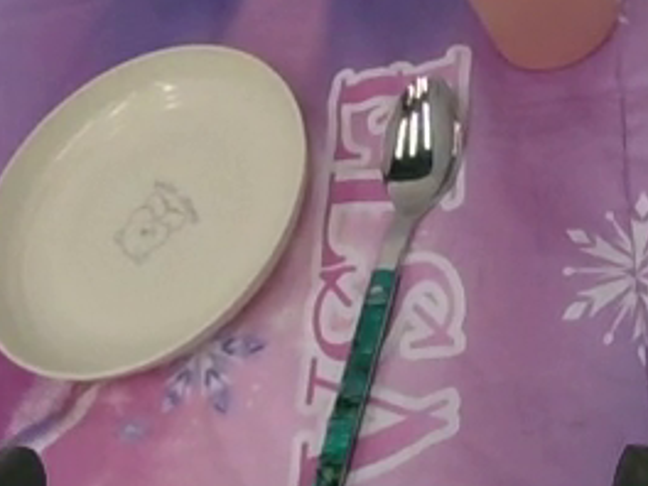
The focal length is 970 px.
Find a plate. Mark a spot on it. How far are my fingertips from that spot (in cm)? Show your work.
Where the fingertips would meet: pixel (326, 465), depth: about 14.9 cm
Plate: pixel (143, 212), depth: about 51.7 cm
Forward = object depth - fingertip depth = 51.7 - 14.9 = 36.8 cm
Right of the fingertips: about -10.8 cm
Down from the fingertips: about -8.6 cm
Distance = sqrt(forward^2 + right^2 + down^2) = sqrt(36.8^2 + (-10.8)^2 + (-8.6)^2) = 39.3 cm
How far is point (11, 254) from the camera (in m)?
0.530
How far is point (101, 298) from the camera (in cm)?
50.2
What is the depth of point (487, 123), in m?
0.455
